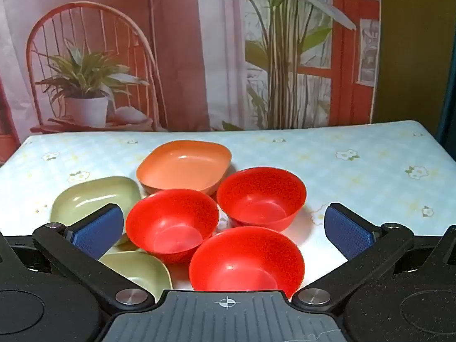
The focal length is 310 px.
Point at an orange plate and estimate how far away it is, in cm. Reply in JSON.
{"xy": [197, 165], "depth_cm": 53.7}
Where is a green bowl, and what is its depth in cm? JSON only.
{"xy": [87, 197], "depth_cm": 46.9}
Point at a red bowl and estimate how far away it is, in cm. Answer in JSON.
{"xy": [267, 197], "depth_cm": 43.5}
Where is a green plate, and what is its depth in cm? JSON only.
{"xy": [142, 268], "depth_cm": 33.3}
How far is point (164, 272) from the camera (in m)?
0.31
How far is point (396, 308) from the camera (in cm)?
4.7
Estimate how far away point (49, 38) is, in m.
0.69
